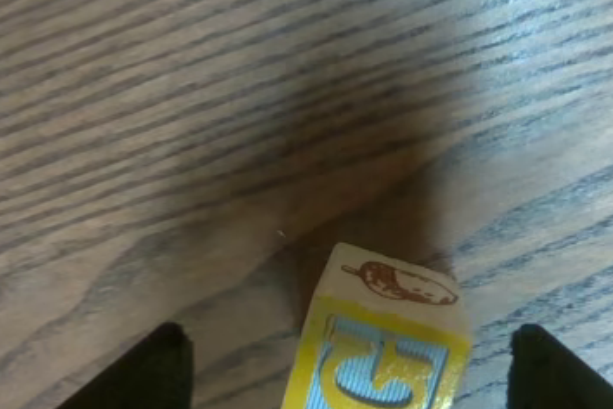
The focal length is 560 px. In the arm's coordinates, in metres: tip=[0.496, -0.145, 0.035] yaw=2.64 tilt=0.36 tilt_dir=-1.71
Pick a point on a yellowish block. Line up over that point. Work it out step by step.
Yellowish block: pixel (385, 344)
Spot straight below the gripper: (343, 336)
Error right in the image ≈ 0.008 m
Error up in the image ≈ 0.000 m
Image right, in the arm's axes = (cos(yaw), sin(yaw)) = (cos(2.64), sin(2.64)) = (-0.877, 0.481)
Image up, in the arm's axes = (-sin(yaw), cos(yaw)) = (-0.481, -0.877)
Move = error right * image right + error up * image up = 0.008 * (-0.877, 0.481) + 0.000 * (-0.481, -0.877) = (-0.007, 0.004) m
Target = tip + move = (0.496, -0.145) + (-0.007, 0.004) = (0.489, -0.141) m
Distance to move = sqrt((-0.007)^2 + 0.004^2) = 0.008 m
Lined up to begin with (within 0.02 m)? 0.008 < 0.02, so yes
